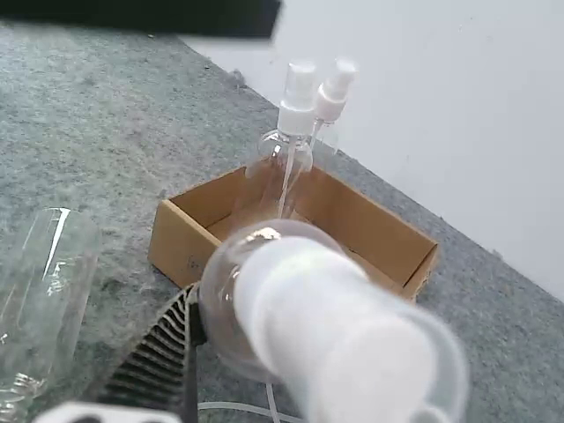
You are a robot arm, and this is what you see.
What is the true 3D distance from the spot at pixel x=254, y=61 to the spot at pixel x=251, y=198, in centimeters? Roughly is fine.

33 centimeters

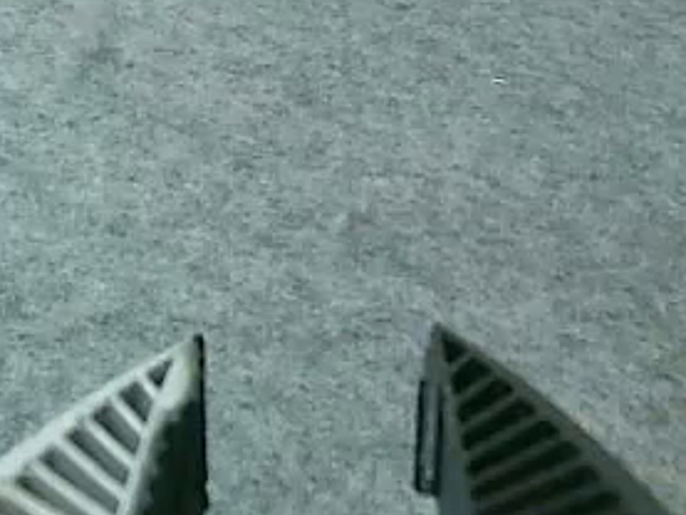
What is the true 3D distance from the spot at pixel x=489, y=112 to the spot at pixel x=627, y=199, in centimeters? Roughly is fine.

6 centimeters

